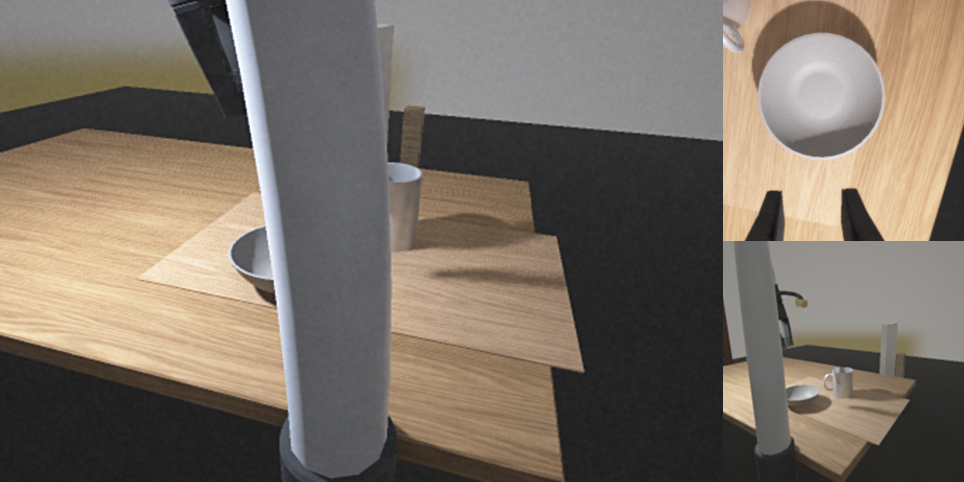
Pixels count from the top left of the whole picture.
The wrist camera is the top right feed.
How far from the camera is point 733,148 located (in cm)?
34.4

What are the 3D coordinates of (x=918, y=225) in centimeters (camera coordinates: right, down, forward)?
(10.3, 14.7, 38.4)

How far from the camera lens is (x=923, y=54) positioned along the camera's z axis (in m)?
0.341

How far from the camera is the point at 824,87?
334mm

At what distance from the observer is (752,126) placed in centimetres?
34.0

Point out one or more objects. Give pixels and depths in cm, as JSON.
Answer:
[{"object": "bowl", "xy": [821, 96], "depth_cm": 33.5}]

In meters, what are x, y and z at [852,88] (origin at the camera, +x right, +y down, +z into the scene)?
(0.010, -0.041, 0.334)

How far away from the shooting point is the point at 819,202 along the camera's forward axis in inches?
14.44

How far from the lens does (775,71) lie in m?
0.300

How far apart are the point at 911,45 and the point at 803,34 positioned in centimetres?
13.5

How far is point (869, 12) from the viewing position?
32.5 cm

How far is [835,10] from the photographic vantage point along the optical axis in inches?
12.66
